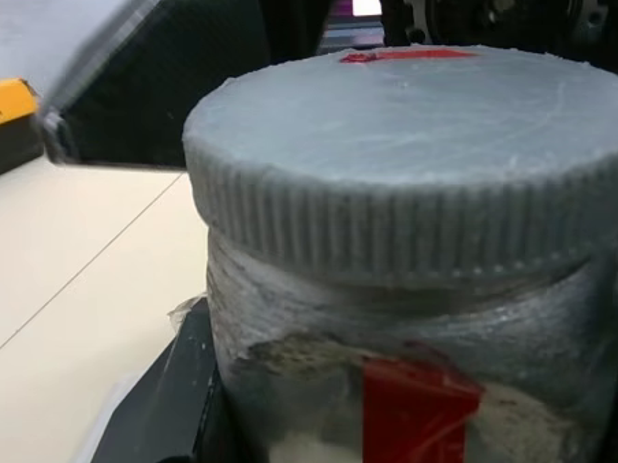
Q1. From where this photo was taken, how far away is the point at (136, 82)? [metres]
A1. It's about 0.075 metres away.

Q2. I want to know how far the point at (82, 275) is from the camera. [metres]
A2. Its depth is about 0.424 metres.

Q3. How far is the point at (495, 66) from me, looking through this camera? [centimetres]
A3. Close to 6.9 centimetres.

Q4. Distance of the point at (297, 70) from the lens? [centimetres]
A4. Depth: 7.0 centimetres.

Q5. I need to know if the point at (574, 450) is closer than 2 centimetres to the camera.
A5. nope

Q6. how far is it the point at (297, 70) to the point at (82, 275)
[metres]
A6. Roughly 0.398 metres in a straight line.

